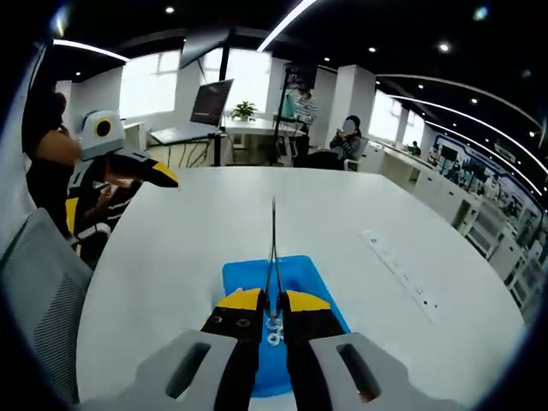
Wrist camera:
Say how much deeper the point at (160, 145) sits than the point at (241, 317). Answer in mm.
Roughly 3609 millimetres.
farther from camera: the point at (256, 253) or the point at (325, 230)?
The point at (325, 230).
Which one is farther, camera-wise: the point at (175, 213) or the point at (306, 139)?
The point at (306, 139).
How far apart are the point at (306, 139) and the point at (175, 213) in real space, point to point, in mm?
Roughly 2335 millimetres.
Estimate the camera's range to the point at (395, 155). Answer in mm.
Roughly 2435 millimetres.
